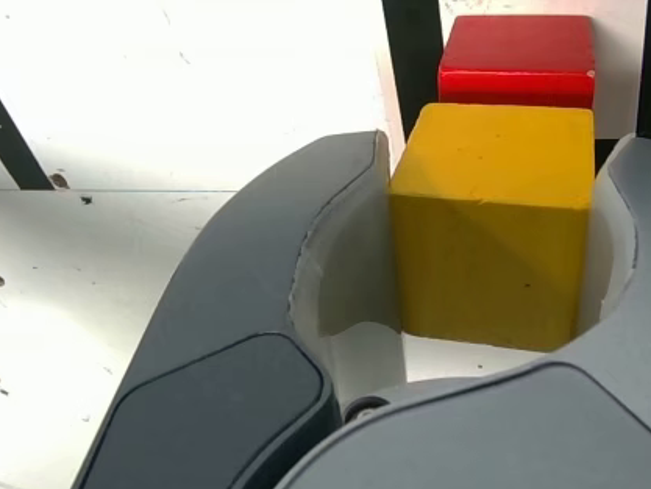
How far into the scene is the surface at (261, 144), counting from the camera?
=> 24.0 cm
What's the camera's distance to the red cube at (515, 60)?
=> 15.3 cm
How far is the surface at (181, 486) from where the picture was taken?
=> 6.4 cm
Compare the depth of the surface at (102, 410) and the surface at (160, 471). Which is farther?
=> The surface at (102, 410)
What is the distance between the camera and the surface at (578, 35)?
=> 16.0 cm
distance camera the surface at (194, 316)
=> 8.2 cm
Find the distance between the surface at (511, 21) and the camera.
=> 17.3 cm
